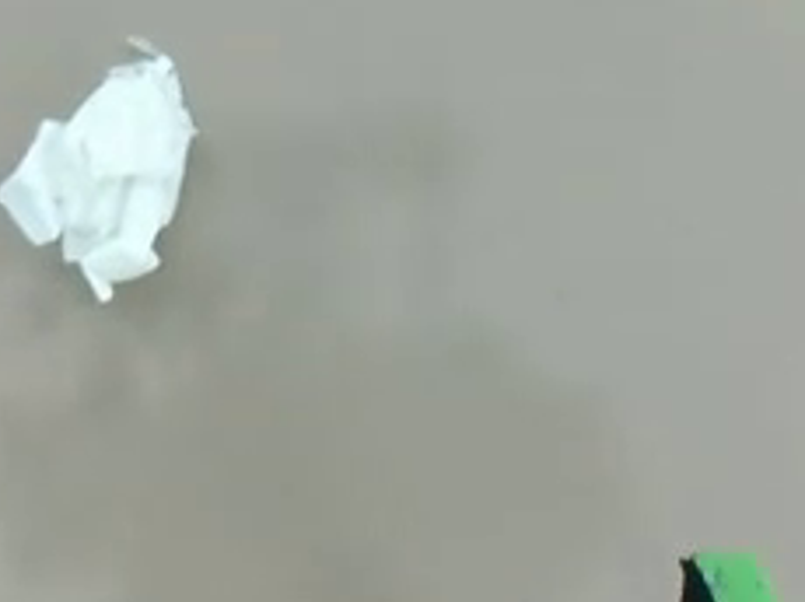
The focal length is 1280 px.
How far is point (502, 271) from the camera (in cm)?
34.6
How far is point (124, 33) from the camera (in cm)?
34.5
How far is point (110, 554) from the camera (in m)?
0.337
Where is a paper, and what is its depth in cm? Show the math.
Location: (99, 176)
Opposite edges: (52, 242), (186, 109)
Apparent size = √((186 - 52)² + (242 - 109)²) = 189 px
True size ≈ 4.9 cm
Distance from the camera = focal length · true size / apparent size = 1280 · 4.9 / 189 = 33.2 cm
